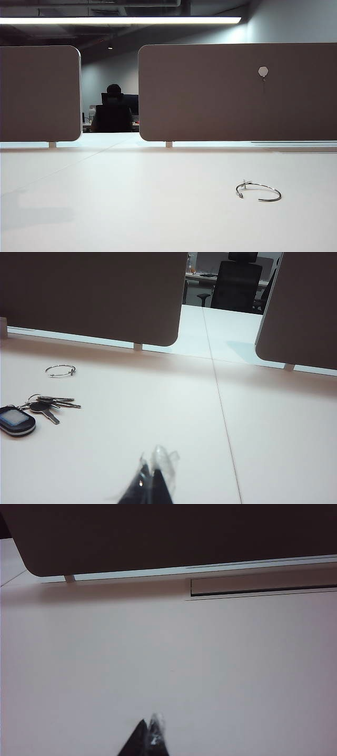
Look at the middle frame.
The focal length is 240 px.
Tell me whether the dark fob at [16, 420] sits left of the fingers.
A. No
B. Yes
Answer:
B. Yes
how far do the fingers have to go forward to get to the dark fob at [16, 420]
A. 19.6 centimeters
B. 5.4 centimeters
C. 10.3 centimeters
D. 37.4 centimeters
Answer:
A. 19.6 centimeters
